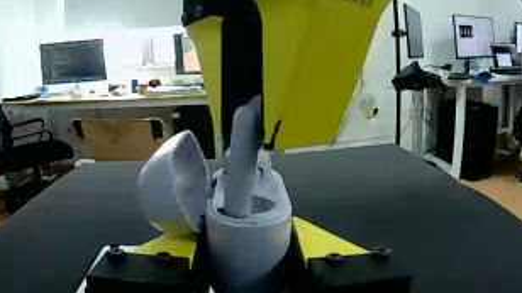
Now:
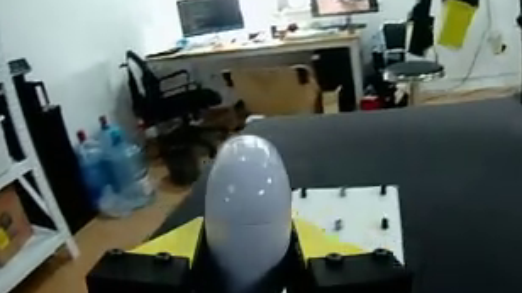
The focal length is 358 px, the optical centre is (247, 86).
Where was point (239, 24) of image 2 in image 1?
[101, 75]
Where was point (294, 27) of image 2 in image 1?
[155, 83]
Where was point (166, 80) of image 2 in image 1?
[20, 127]
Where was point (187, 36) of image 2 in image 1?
[46, 83]
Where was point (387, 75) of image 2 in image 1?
hidden
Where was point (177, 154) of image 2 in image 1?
hidden
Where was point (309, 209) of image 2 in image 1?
hidden
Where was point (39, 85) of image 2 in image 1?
out of view
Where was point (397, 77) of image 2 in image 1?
hidden
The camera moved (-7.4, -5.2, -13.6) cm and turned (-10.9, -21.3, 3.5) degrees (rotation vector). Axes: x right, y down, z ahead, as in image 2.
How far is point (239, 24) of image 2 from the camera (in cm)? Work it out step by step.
In image 1: (101, 75)
Lens distortion: too large to triangulate
Depth by eye ≈ 295.3 cm
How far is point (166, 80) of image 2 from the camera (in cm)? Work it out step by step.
In image 1: (20, 127)
Lens distortion: too large to triangulate
Depth by eye ≈ 271.6 cm
